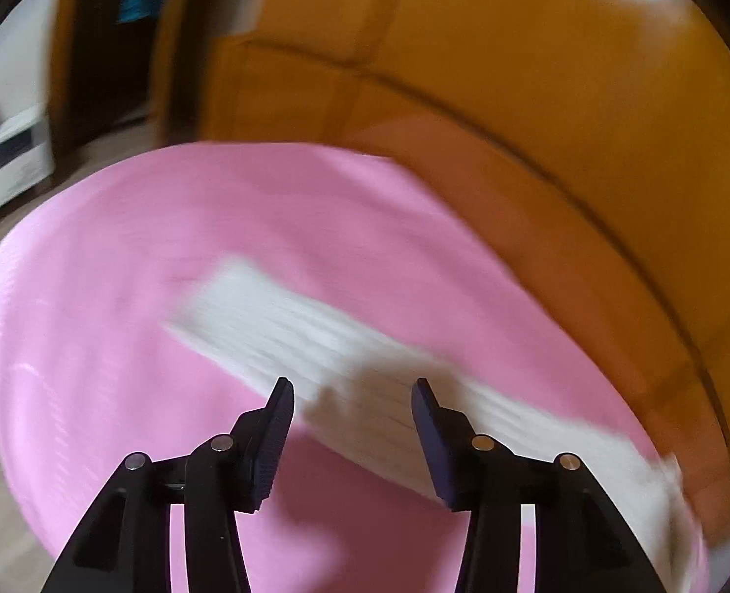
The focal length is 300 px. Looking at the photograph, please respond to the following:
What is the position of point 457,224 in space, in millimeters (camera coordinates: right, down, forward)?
(132, -103, 408)

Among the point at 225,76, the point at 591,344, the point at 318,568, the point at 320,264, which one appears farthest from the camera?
the point at 225,76

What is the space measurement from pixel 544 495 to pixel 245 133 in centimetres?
75.7

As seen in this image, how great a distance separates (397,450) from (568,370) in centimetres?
27.2

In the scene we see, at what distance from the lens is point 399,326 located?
0.779ft

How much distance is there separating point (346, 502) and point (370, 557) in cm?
3.7

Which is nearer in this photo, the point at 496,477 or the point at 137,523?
the point at 137,523

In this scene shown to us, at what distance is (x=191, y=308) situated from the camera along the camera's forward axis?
180mm

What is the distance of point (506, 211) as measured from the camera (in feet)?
1.24

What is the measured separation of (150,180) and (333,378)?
270 mm

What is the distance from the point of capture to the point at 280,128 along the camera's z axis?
530mm

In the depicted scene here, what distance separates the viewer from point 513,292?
36.1 cm

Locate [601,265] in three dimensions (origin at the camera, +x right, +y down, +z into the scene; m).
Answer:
(0.323, -0.046, 0.320)

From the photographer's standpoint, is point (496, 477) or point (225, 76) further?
point (225, 76)

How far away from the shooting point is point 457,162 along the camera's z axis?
1.264 ft

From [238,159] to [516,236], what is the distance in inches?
14.98

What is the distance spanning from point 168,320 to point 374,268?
177 millimetres

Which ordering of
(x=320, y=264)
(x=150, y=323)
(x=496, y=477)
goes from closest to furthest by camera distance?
(x=496, y=477) < (x=150, y=323) < (x=320, y=264)

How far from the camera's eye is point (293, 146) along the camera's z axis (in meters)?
0.39

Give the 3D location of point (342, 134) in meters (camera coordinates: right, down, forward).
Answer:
(-0.036, -0.277, 0.464)

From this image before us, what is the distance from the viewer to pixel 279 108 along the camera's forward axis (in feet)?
1.65

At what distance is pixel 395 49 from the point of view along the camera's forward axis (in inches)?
13.07

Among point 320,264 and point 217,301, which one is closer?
point 217,301
